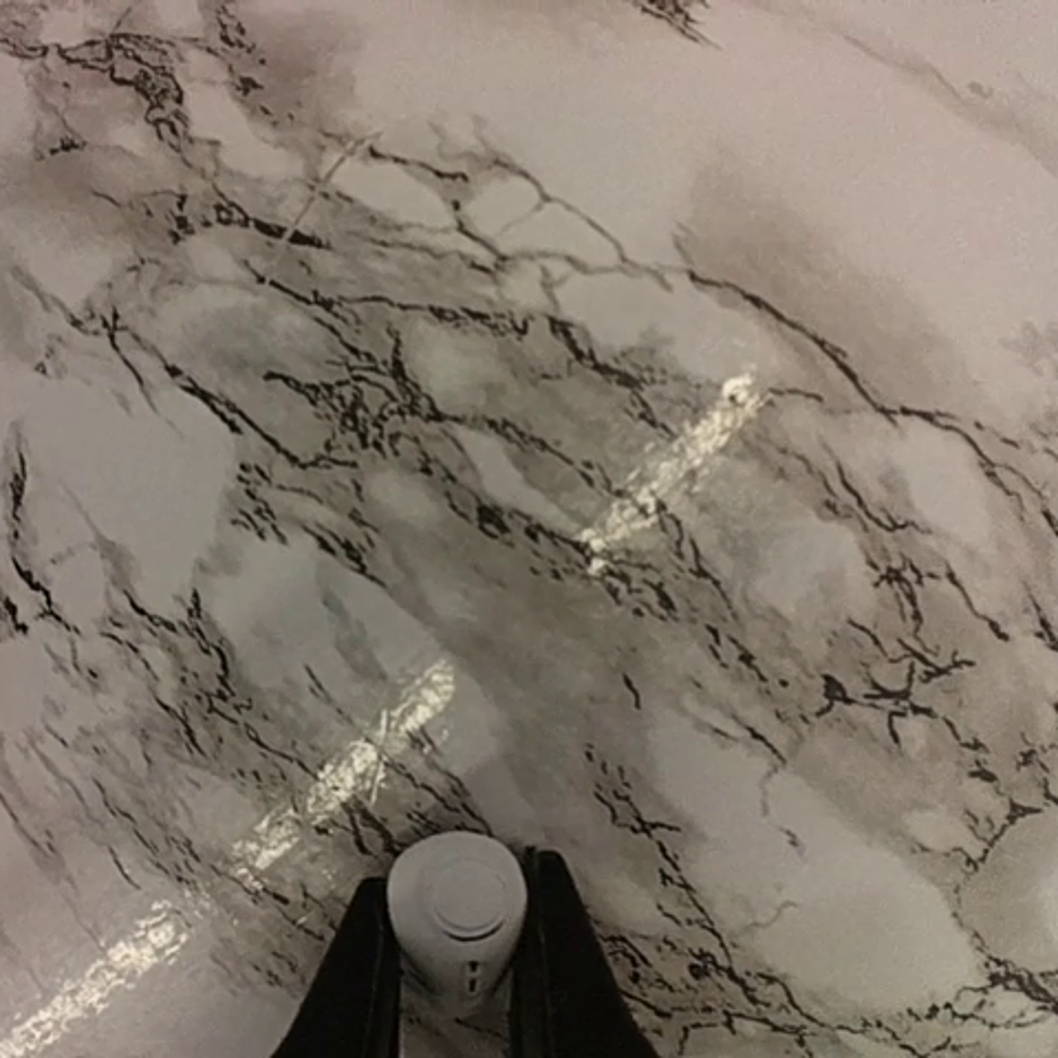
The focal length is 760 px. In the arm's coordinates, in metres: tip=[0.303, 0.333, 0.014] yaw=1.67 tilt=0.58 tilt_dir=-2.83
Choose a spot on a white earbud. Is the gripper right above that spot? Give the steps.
White earbud: pixel (455, 891)
Where the gripper would land: (429, 908)
Gap right in the image ≈ 0.005 m
Gap up in the image ≈ 0.010 m
Image right, in the arm's axes = (cos(yaw), sin(yaw)) = (cos(1.67), sin(1.67)) = (-0.099, 0.995)
Image up, in the arm's axes = (-sin(yaw), cos(yaw)) = (-0.995, -0.099)
Move = gap right · image right + gap up · image up = 0.005 · (-0.099, 0.995) + 0.010 · (-0.995, -0.099) = (-0.010, 0.004) m
Goal = tip + move = (0.303, 0.333) + (-0.010, 0.004) = (0.293, 0.337) m
Length of the move = √((-0.010)² + 0.004²) = 0.011 m
Lined up (within 0.02 m)? 0.011 < 0.02, so yes
